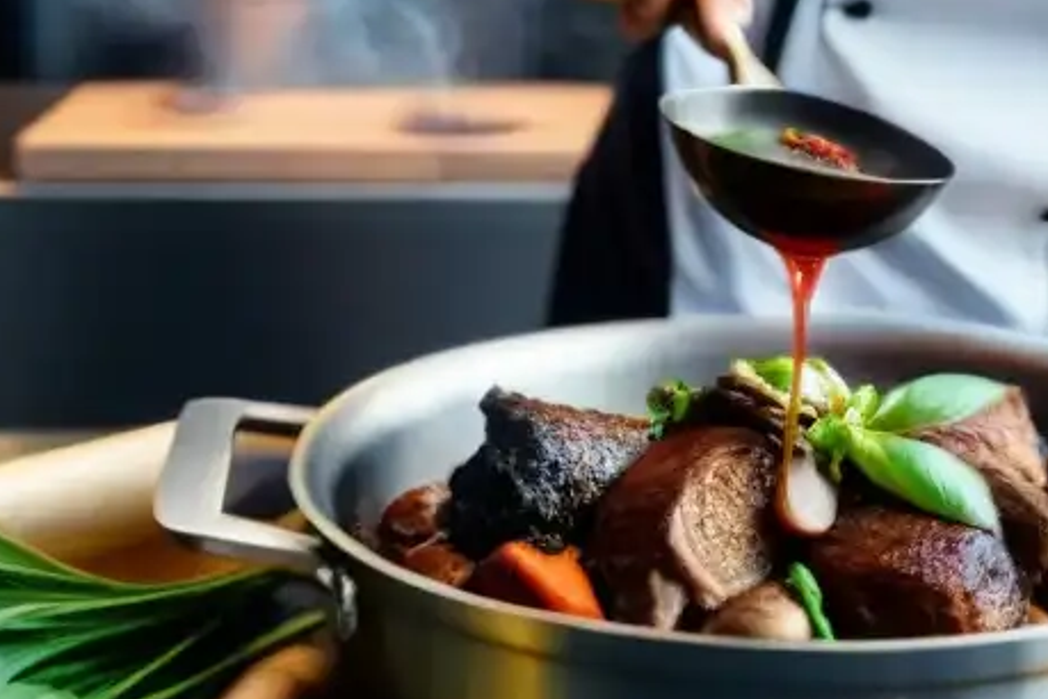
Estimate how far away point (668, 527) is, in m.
1.17
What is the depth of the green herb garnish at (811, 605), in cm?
116.5
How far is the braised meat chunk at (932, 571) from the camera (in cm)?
115.1
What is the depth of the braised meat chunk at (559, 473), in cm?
122.4
